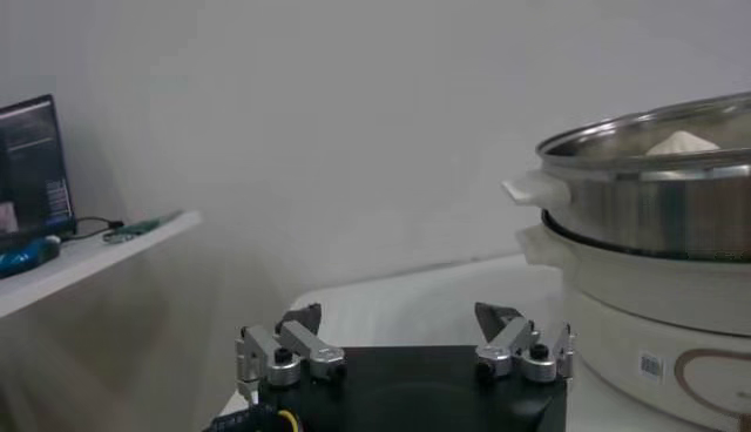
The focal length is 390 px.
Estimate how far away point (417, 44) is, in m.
0.626
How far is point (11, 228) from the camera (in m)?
0.698
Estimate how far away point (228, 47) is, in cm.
66.6
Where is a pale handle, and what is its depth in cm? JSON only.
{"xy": [538, 189], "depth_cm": 34.2}
